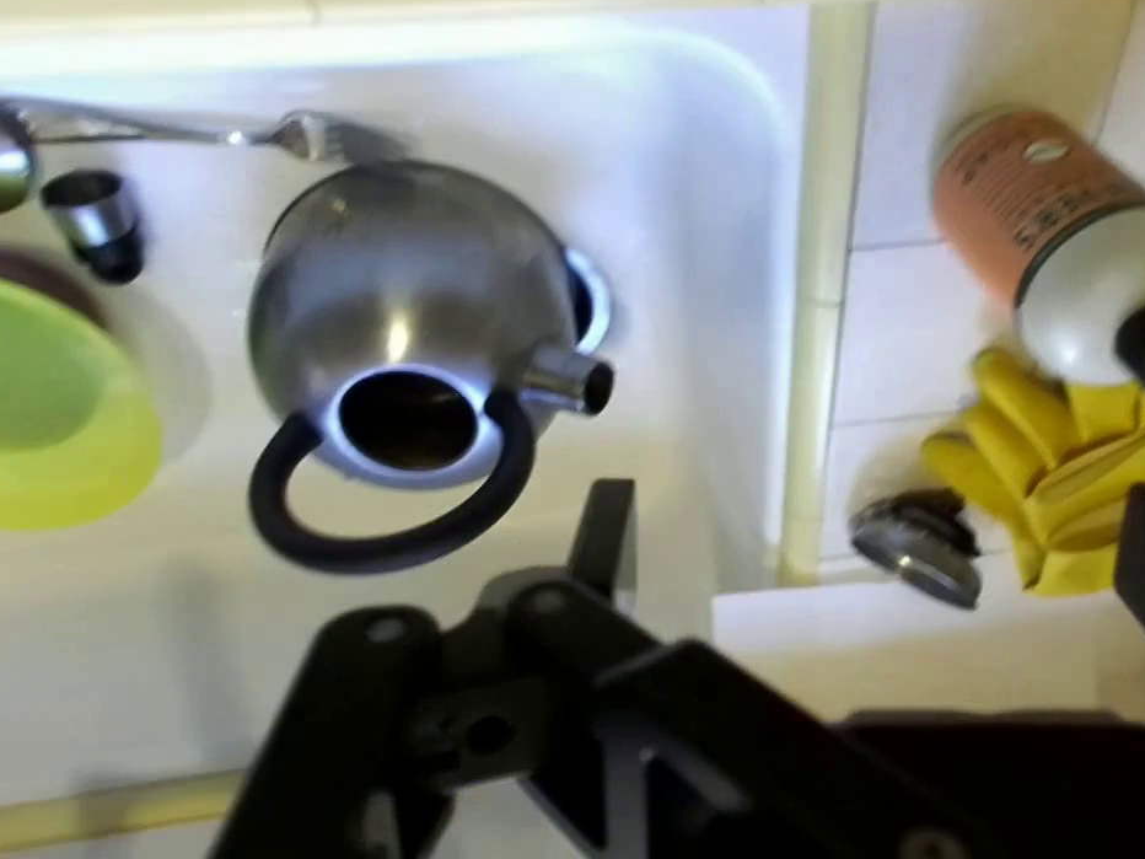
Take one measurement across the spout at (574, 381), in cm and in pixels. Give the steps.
True span ≈ 4.9 cm
Endpoints: (526, 369), (611, 391)
Span in pixels = √((611 - 526)² + (391 - 369)²) = 88 px
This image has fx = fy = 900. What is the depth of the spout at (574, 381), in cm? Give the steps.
Distance = focal length × true span / span in pixels = 900 × 4.9 / 88 = 50.1 cm
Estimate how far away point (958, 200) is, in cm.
36.1
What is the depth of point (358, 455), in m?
0.497
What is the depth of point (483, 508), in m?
0.431
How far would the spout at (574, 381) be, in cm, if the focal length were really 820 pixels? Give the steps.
Distance = focal length × true span / span in pixels = 820 × 4.9 / 88 = 45.7 cm
